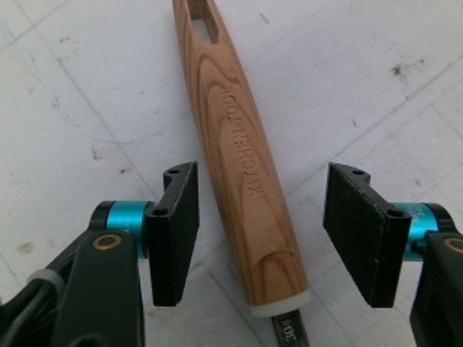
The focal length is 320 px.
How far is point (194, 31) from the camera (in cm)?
12.7
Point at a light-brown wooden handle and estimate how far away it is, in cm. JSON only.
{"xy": [240, 155], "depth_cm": 10.3}
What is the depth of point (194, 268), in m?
0.116
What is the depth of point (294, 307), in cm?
10.0
